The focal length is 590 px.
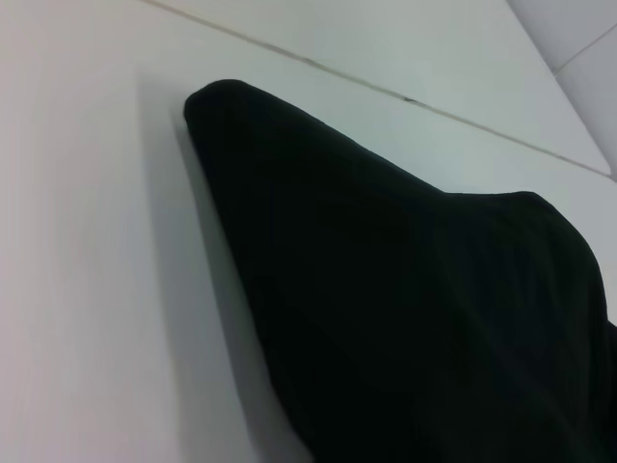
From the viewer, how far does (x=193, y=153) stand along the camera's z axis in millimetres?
264

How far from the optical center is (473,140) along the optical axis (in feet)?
1.699

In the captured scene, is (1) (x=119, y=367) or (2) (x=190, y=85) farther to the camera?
(2) (x=190, y=85)

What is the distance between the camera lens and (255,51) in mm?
347

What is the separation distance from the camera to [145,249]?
0.716 ft

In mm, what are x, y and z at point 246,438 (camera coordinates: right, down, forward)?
(-19, 70, 204)

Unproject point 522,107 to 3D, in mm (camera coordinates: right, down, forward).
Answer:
(250, -145, 671)

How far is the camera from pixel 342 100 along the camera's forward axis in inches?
15.34

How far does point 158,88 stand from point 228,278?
9.8cm

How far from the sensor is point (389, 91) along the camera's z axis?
45.0 cm

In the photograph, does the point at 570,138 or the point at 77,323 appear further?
the point at 570,138

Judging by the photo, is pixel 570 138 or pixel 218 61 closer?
pixel 218 61

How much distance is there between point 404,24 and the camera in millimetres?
549

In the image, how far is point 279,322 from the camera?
0.777 ft

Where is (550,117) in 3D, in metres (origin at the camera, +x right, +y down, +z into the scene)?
(0.307, -0.146, 0.731)

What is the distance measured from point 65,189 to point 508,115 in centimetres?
52.2

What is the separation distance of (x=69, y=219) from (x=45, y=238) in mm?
12

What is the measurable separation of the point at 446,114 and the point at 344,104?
0.498ft

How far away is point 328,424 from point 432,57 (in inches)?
16.68

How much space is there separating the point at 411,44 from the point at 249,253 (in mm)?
359

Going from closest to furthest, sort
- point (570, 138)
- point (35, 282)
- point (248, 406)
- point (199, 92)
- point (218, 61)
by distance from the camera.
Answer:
point (35, 282) < point (248, 406) < point (199, 92) < point (218, 61) < point (570, 138)

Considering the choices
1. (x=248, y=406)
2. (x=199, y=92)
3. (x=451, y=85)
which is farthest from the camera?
(x=451, y=85)

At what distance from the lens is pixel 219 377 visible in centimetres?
21.0
